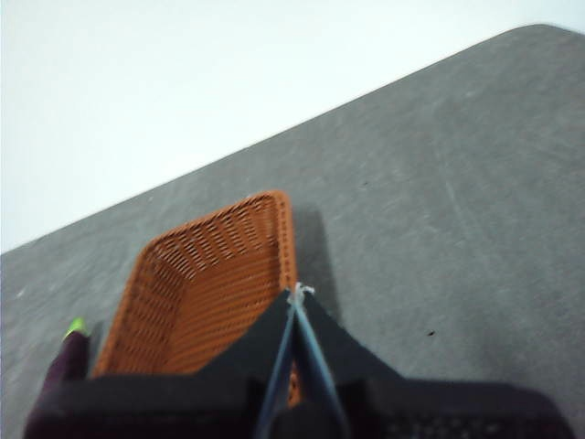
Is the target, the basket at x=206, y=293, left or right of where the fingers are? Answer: left
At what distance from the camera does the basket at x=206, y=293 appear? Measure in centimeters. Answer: 45.8
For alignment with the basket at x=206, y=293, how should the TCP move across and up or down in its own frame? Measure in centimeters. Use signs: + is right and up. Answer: -10.3, -17.1
